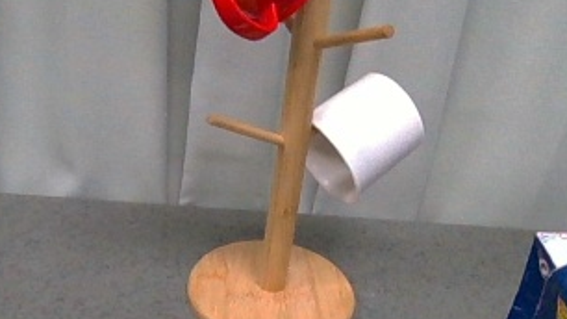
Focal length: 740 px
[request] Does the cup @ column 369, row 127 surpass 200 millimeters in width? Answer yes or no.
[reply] No.
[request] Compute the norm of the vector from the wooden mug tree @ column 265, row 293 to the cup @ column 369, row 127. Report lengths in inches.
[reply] 6.0 inches.
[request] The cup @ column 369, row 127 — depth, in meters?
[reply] 0.500 meters.
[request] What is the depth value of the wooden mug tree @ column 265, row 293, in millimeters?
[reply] 576 millimeters.
